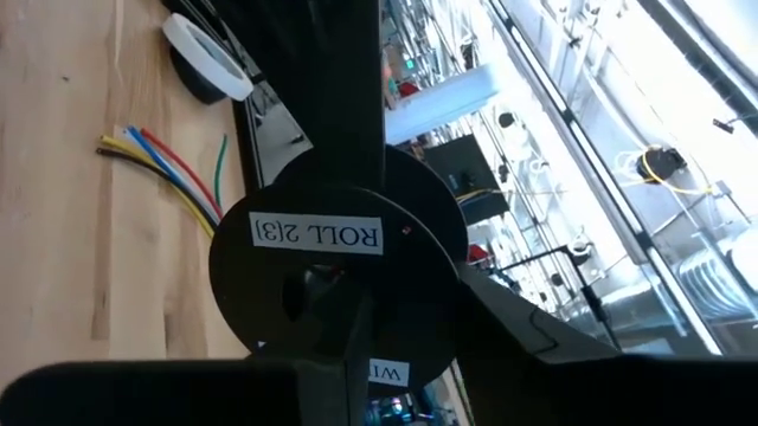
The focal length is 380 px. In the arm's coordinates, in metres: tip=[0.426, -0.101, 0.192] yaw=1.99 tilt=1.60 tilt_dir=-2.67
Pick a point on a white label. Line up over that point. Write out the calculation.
White label: at (318, 233)
Where the gripper would land: (413, 277)
Gap right in the picture ≈ -0.026 m
Gap up in the picture ≈ -0.010 m (as if seen from straight overhead; perspective puts the point's pixel above the landing spot)
Picture right, in the arm's axes = (cos(yaw), sin(yaw)) = (cos(1.99), sin(1.99)) = (-0.407, 0.913)
Picture up, in the arm's axes = (-sin(yaw), cos(yaw)) = (-0.913, -0.407)
Move = gap right * picture right + gap up * picture up = -0.026 * (-0.407, 0.913) + (-0.010) * (-0.913, -0.407) = (0.020, -0.020) m
Goal = tip + move = (0.426, -0.101) + (0.020, -0.020) = (0.446, -0.121) m
Distance to move = sqrt(0.020^2 + (-0.020)^2) = 0.028 m
Lined up to begin with (within 0.02 m)? 0.028 >= 0.02, so no
